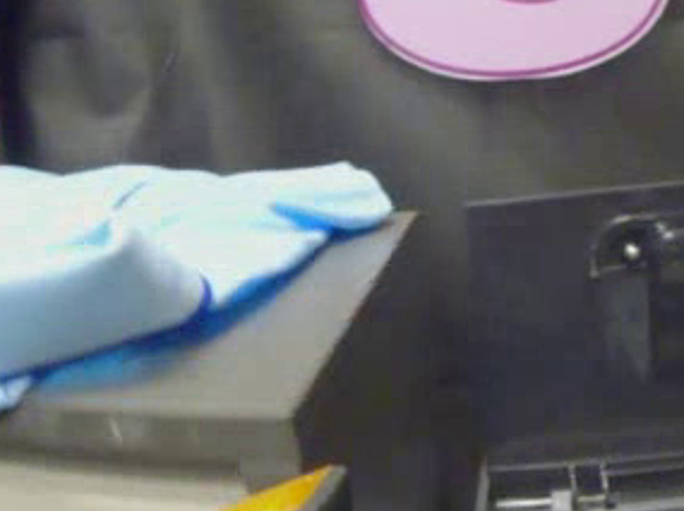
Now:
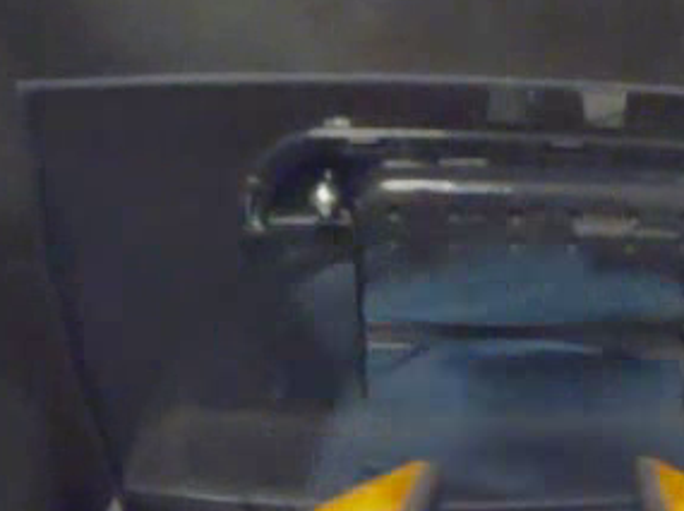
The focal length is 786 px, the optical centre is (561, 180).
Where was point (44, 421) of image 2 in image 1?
[434, 431]
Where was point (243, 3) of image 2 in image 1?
[512, 176]
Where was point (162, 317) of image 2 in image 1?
[535, 338]
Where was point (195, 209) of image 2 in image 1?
[561, 265]
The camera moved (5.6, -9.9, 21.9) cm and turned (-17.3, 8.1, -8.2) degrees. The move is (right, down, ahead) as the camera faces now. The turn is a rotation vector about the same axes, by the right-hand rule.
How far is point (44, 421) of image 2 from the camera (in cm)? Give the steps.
Match in image 1: (434, 431)
Lens distortion: too large to triangulate
Depth: about 26.8 cm
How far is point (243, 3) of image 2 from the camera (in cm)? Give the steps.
Match in image 1: (512, 176)
Lens distortion: too large to triangulate
Depth: about 39.1 cm
